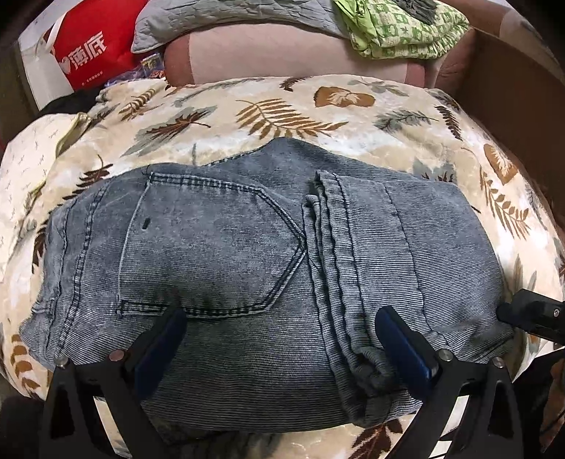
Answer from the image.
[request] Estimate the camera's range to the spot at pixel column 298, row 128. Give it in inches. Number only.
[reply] 10.9
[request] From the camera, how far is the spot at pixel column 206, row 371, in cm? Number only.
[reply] 9.5
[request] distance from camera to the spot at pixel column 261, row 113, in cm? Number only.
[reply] 31.1
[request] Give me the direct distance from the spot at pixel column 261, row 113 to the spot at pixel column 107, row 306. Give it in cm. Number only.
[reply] 31.7
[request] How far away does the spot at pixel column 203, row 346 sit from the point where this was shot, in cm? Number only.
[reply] 10.4
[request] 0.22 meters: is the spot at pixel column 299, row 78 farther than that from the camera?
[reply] yes
